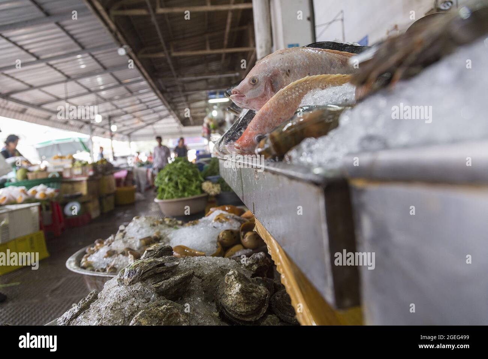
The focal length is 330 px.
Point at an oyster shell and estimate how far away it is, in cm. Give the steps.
Location: (146, 269)
Edge pixels: (117, 278), (177, 260)
Span in the image = sqrt((177 - 117)**2 + (278 - 260)**2) = 63 px
Real span ~ 13.0 cm
Depth = focal length * real span / span in the image = 330 * 13.0 / 63 = 68.1 cm
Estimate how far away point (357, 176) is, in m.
0.281
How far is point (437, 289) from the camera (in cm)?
25.7
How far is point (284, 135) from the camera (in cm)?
39.4
